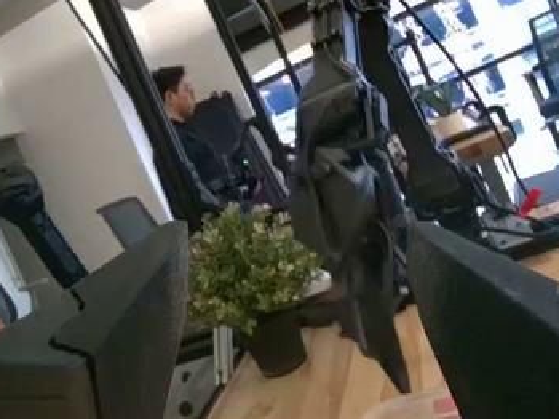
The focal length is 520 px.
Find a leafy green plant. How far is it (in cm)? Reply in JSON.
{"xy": [253, 266], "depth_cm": 62.6}
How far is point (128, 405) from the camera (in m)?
0.067
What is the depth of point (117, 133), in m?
3.995
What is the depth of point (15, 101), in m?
4.249
